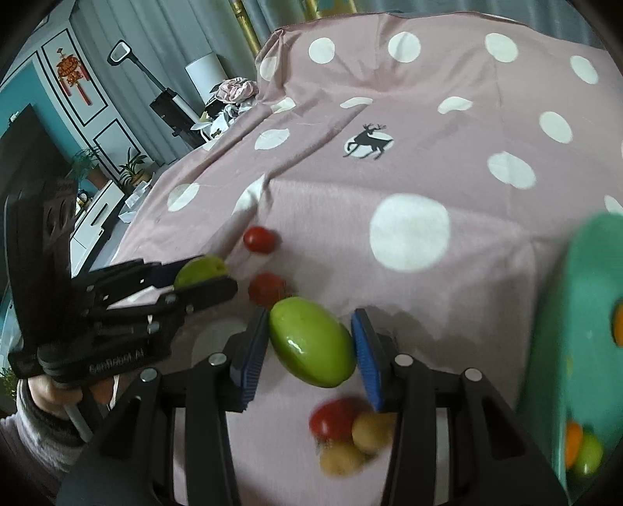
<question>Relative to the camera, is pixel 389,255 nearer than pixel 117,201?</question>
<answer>Yes.</answer>
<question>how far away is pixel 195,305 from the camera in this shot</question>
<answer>13.1 centimeters.</answer>
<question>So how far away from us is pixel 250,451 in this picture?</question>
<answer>12.8 centimeters.</answer>
